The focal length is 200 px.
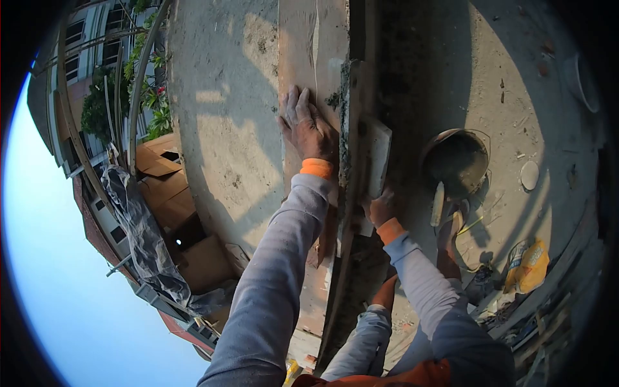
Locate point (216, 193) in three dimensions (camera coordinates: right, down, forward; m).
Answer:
(-0.403, -0.003, 0.794)

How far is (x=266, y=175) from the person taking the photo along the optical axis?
1.977ft

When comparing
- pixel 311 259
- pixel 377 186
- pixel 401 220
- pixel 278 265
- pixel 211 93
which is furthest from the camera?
pixel 401 220

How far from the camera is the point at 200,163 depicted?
75.0 cm

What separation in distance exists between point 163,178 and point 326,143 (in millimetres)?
1704

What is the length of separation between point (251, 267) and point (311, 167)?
0.189 meters

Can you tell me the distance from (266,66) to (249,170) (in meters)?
0.334

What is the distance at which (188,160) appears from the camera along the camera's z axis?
2.606 ft

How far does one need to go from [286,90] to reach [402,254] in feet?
1.327

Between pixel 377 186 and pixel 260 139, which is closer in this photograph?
pixel 377 186

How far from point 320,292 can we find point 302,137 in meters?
0.534

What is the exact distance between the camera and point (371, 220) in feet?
1.363

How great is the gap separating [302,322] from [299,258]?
0.880 meters

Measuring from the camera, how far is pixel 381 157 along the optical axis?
35.8 cm

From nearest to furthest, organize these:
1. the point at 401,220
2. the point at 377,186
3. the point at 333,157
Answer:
the point at 333,157, the point at 377,186, the point at 401,220

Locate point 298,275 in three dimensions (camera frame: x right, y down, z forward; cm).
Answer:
(-1.7, 11.9, 27.6)

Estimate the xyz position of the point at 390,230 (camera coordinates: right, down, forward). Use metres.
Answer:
(0.175, 0.077, 0.400)

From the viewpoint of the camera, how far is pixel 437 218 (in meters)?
0.515

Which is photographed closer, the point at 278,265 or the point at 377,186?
the point at 278,265

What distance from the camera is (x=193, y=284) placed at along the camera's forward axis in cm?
86.8

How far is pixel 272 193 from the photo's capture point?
2.057 ft

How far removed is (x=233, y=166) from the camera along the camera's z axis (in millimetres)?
657

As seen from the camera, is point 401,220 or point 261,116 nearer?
point 261,116
